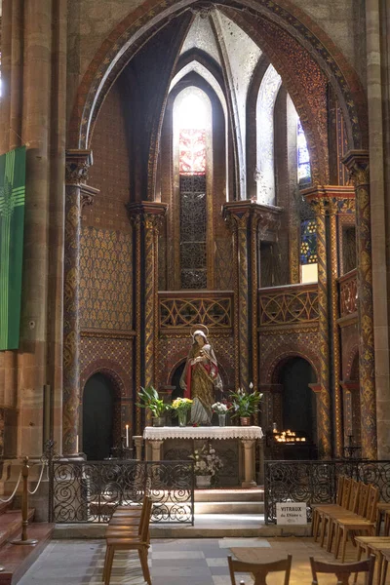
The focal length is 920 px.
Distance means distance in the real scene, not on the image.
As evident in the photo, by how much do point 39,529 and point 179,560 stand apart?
2643 mm

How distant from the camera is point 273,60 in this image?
23.0m

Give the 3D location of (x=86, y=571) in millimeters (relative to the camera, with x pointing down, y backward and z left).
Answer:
(3430, -11289, 1335)

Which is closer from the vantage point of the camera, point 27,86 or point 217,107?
point 27,86

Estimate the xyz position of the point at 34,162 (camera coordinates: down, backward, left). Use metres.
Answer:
(-2.28, -16.12, 2.81)

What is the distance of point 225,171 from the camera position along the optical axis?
87.9 feet

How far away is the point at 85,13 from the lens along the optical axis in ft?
57.6

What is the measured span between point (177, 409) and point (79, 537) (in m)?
5.25

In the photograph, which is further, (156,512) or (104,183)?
(104,183)

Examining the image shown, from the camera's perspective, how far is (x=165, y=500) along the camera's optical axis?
16734 millimetres

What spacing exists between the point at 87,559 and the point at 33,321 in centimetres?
476

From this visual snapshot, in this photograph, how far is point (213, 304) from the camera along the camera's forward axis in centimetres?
2509

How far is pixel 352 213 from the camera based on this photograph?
23.1m

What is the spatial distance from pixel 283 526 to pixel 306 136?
11698 mm

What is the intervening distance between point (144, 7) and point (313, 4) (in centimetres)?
328

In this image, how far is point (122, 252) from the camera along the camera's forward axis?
24953mm

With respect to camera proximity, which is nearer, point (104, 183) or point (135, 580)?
point (135, 580)

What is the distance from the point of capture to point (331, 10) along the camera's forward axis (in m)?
17.9

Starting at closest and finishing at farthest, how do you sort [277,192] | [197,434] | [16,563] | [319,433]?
[16,563], [197,434], [319,433], [277,192]

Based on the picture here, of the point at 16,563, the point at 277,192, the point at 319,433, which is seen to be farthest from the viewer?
the point at 277,192

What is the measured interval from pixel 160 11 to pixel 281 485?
9.24 metres

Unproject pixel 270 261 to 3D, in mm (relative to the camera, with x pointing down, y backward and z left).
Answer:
(-874, -26156, -2150)

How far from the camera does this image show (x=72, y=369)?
658 inches
